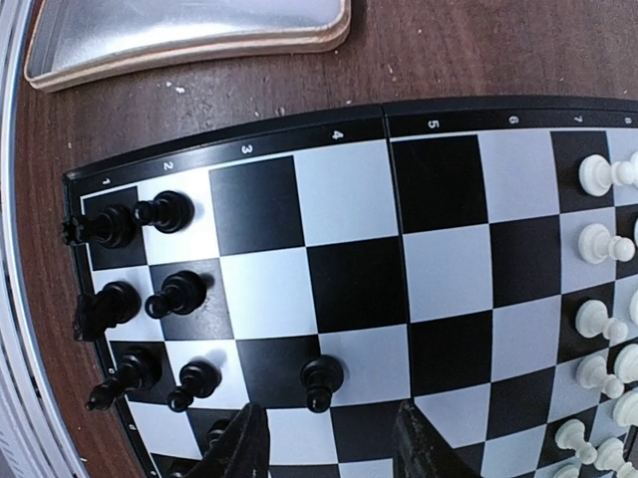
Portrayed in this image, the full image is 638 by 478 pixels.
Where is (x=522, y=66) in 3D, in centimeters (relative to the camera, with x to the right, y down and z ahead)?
(8.6, -7.4, 11.7)

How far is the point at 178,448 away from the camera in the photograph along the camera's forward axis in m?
0.128

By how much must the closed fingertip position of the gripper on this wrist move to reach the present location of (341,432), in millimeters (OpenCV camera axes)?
(5, 24, 29)

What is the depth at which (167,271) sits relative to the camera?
0.119 metres

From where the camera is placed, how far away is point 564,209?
0.348ft

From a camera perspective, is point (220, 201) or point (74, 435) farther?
point (74, 435)

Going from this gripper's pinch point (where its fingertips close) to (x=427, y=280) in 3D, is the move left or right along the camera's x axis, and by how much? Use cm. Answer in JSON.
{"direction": "right", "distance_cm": 3.4}

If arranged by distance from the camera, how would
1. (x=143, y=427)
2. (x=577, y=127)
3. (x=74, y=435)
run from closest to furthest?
1. (x=577, y=127)
2. (x=143, y=427)
3. (x=74, y=435)

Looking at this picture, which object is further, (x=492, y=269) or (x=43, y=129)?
(x=43, y=129)

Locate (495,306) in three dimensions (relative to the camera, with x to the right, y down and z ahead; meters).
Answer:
(0.063, 0.026, 0.112)

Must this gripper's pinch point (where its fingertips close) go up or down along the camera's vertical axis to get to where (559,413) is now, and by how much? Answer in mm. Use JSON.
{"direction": "down", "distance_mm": 26}

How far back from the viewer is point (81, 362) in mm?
148

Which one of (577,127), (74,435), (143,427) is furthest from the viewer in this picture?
(74,435)

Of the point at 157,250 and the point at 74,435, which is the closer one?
the point at 157,250

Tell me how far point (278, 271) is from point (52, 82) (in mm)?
150

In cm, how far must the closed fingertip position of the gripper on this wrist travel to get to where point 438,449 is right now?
3.9

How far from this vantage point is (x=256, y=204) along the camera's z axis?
0.375ft

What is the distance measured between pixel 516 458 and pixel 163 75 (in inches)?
9.45

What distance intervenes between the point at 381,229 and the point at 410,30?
3.34 inches

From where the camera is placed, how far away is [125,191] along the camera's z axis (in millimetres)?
118

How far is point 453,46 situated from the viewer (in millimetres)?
119

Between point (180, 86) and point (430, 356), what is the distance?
14.9 cm

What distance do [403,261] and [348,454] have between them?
0.085 meters

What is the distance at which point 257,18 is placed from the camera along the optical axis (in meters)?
0.121

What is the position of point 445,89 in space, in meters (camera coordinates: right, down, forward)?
(0.048, -0.059, 0.121)

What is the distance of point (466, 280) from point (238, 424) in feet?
0.285

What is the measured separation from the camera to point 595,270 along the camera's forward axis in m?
0.107
